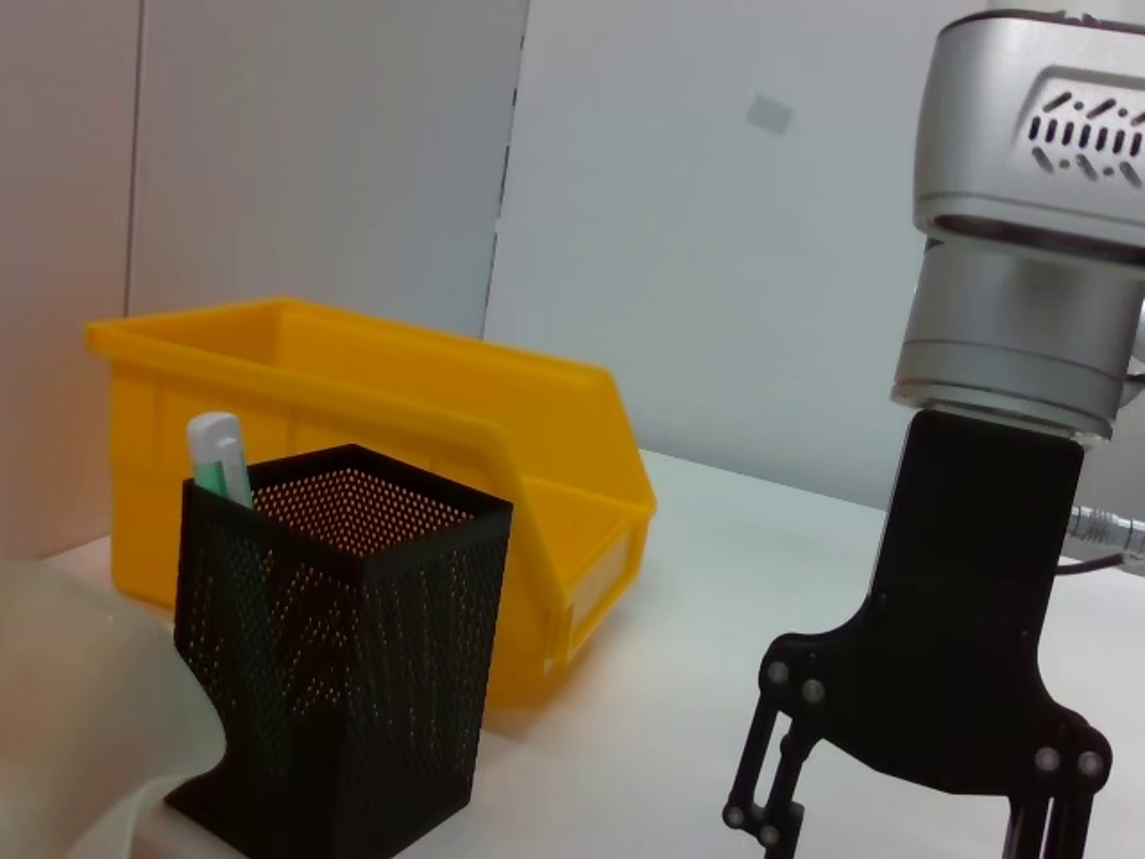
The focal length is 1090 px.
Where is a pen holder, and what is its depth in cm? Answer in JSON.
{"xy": [342, 680], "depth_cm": 29.7}
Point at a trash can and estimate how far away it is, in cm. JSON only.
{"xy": [378, 421], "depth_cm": 40.4}
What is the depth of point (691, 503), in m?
0.732
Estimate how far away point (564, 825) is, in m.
0.368
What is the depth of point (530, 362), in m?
0.520
